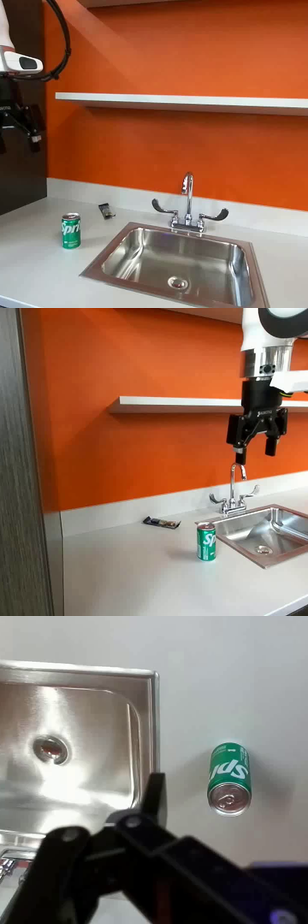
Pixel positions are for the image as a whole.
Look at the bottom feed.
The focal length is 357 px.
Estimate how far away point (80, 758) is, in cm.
63.5
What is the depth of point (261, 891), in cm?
7.7
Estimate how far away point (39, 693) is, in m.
0.591
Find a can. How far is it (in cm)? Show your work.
Position in the image: (230, 770)
Opposite edges: (229, 742), (229, 815)
Size in the image = 815 − 742 = 73 px
Actual size ≈ 10.6 cm
Distance from the camera = focal length × actual size ÷ size in the image = 357 × 10.6 ÷ 73 = 51.8 cm
